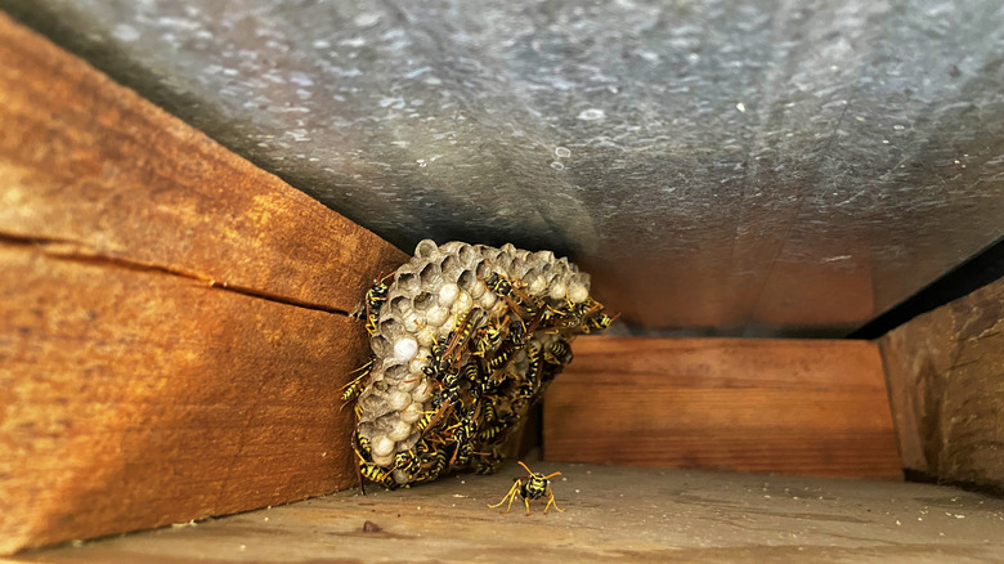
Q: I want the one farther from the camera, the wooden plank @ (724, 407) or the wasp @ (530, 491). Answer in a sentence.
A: From the camera's viewpoint, the farther of the wooden plank @ (724, 407) and the wasp @ (530, 491) is the wooden plank.
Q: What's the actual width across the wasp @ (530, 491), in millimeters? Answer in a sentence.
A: In reality, the wasp @ (530, 491) is 24 mm wide.
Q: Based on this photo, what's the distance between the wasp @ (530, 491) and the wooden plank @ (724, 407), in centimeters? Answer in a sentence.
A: The wooden plank @ (724, 407) lies at a distance from the wasp @ (530, 491) of about 18.6 cm.
